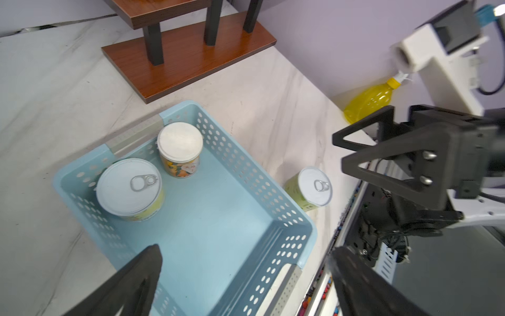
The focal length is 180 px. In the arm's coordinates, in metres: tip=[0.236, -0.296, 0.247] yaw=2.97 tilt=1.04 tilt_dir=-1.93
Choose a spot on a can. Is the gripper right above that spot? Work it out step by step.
Can: at (130, 194)
Going straight down, the gripper lands at: (205, 264)
Gap right in the picture ≈ -0.113 m
Gap up in the picture ≈ 0.075 m
Picture right, in the arm's axes = (cos(yaw), sin(yaw)) = (cos(2.97), sin(2.97)) = (-0.985, 0.171)
Picture up, in the arm's axes = (-sin(yaw), cos(yaw)) = (-0.171, -0.985)
Move = gap right × picture right + gap up × picture up = -0.113 × (-0.985, 0.171) + 0.075 × (-0.171, -0.985) = (0.098, -0.093) m
Target = tip + move = (0.236, -0.296) + (0.098, -0.093) = (0.334, -0.389) m
Distance to move = √(0.098² + (-0.093)²) = 0.135 m
Lined up (within 0.02 m)? 0.135 ≥ 0.02, so no
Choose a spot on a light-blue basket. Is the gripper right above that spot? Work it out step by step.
Light-blue basket: at (228, 228)
Going straight down, the gripper lands at: (205, 264)
Gap right in the picture ≈ 0.036 m
Gap up in the picture ≈ 0.052 m
Picture right, in the arm's axes = (cos(yaw), sin(yaw)) = (cos(2.97), sin(2.97)) = (-0.985, 0.171)
Picture up, in the arm's axes = (-sin(yaw), cos(yaw)) = (-0.171, -0.985)
Move = gap right × picture right + gap up × picture up = 0.036 × (-0.985, 0.171) + 0.052 × (-0.171, -0.985) = (-0.044, -0.045) m
Target = tip + move = (0.236, -0.296) + (-0.044, -0.045) = (0.192, -0.341) m
Distance to move = √((-0.044)² + (-0.045)²) = 0.063 m
Lined up (within 0.02 m)? 0.063 ≥ 0.02, so no
